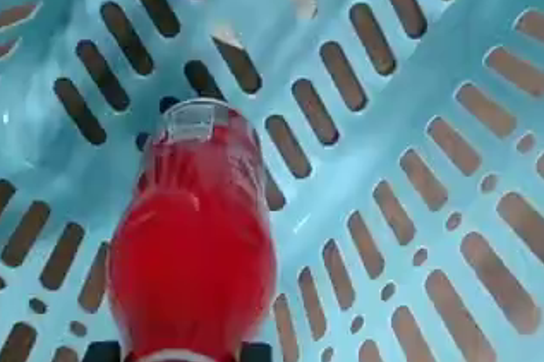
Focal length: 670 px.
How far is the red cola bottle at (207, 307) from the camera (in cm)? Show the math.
Physical size ≈ 3.8 cm
Opposite edges: (112, 307), (266, 307)
Size in pixels = 266 - 112 = 154 px
Depth = focal length · physical size / size in pixels = 670 · 3.8 / 154 = 16.5 cm
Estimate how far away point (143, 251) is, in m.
0.17
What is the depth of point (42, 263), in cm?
29.1
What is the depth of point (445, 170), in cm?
27.2
